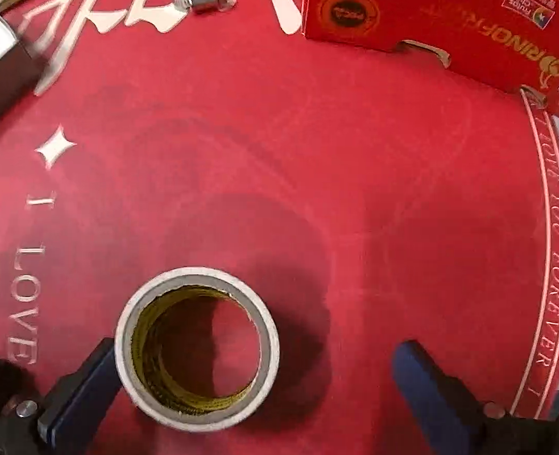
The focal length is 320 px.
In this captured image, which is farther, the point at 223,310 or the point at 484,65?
the point at 484,65

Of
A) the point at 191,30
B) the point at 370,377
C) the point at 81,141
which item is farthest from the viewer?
the point at 191,30

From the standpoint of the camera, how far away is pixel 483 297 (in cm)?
12.0

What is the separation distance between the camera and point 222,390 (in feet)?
0.337

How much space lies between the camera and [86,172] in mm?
130

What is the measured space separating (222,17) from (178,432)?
0.737 ft

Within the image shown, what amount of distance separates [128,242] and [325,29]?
0.153m

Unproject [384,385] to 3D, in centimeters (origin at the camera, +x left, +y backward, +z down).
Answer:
(-4.1, -10.6, 5.9)

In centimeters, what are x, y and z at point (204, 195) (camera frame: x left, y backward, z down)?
(3.1, -12.8, -1.3)

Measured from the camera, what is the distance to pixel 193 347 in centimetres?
10.8

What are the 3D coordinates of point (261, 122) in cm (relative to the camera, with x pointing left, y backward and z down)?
(0.8, -14.2, -4.8)

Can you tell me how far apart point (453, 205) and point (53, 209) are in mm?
187

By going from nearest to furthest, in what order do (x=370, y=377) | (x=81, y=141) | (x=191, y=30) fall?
(x=370, y=377)
(x=81, y=141)
(x=191, y=30)

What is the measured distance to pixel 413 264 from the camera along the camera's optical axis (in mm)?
123

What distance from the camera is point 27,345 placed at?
0.332 ft

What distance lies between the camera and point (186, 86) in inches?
5.85

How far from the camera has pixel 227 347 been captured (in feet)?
0.356

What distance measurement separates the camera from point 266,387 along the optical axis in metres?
0.078

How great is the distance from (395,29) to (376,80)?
0.117ft

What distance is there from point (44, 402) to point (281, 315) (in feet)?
0.280

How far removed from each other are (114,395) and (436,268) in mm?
134

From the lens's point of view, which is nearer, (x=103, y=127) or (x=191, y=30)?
(x=103, y=127)

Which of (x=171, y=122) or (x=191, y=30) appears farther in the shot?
(x=191, y=30)
